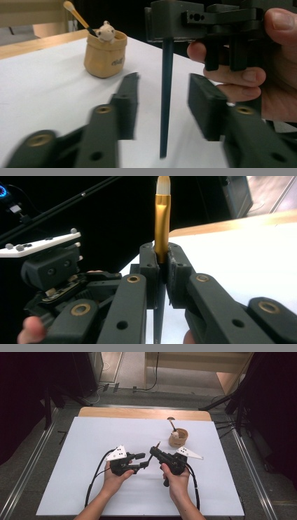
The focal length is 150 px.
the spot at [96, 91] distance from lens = 26.5 centimeters.
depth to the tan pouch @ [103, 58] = 27.8 centimeters.
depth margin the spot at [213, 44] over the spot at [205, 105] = 6.9 centimeters.
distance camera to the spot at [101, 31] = 24.8 centimeters.
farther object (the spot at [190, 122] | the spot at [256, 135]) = The spot at [190, 122].
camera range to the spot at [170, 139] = 21.4 centimeters.
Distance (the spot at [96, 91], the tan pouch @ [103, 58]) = 6.2 centimeters.
